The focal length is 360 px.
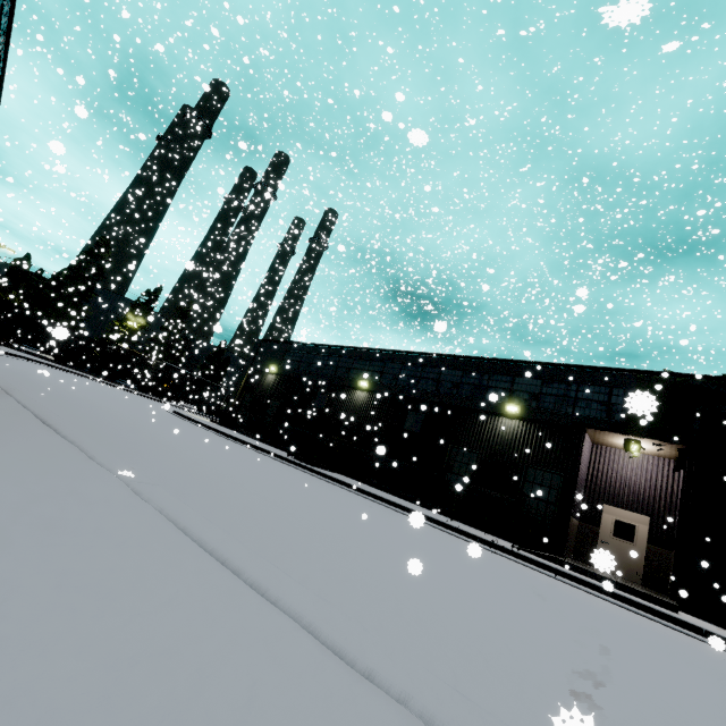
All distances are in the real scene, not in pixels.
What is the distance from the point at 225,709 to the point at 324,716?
36cm

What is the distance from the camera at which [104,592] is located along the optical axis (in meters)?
1.49

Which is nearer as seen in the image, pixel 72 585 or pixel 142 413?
pixel 72 585

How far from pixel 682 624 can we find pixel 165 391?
51286mm

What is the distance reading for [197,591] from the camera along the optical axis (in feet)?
5.97

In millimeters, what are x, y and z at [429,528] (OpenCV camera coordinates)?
(2161, 5375, 11820)

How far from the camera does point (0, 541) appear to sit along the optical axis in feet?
5.23

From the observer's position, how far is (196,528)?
103 inches

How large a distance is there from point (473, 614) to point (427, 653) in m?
1.71

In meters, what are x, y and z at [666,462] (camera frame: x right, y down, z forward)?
(12.05, 3.94, 14.41)

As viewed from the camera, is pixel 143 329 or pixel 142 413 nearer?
pixel 142 413

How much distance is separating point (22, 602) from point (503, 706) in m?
2.69

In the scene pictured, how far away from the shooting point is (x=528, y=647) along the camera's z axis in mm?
3623

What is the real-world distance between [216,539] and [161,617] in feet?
3.49

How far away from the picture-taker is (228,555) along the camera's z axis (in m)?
2.32

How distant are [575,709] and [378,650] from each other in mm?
859

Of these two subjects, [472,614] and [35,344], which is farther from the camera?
[35,344]

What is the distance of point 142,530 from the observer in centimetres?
230

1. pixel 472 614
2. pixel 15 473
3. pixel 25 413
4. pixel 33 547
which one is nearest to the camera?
pixel 33 547

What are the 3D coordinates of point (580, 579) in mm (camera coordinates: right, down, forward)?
(6157, 6125, 10289)

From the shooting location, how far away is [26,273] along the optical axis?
5581cm

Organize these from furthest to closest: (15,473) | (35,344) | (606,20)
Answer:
(35,344) → (15,473) → (606,20)

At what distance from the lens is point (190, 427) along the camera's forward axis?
1908 cm
